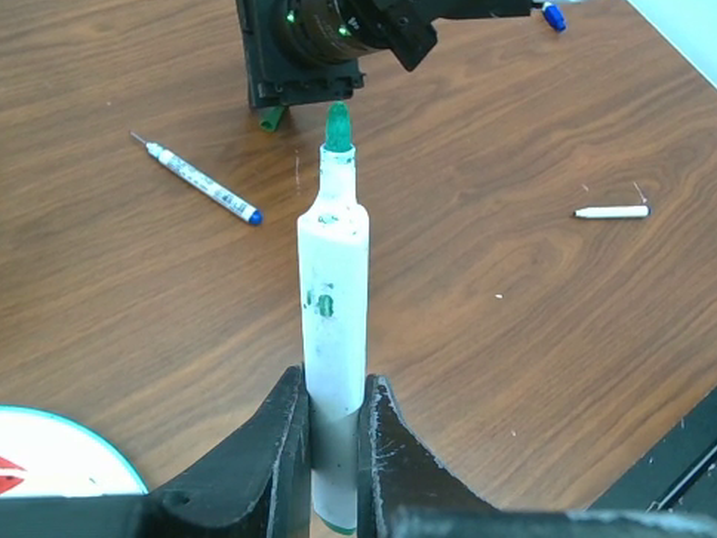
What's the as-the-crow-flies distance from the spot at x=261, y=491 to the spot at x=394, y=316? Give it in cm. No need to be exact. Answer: 36 cm
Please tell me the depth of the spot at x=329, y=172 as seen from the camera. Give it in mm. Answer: 93 mm
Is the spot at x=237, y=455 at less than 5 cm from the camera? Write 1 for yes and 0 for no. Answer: 0
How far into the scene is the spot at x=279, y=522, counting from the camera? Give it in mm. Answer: 78 mm
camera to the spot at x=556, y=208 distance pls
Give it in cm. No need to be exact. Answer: 53 cm
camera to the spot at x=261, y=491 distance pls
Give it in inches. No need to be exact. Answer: 3 in
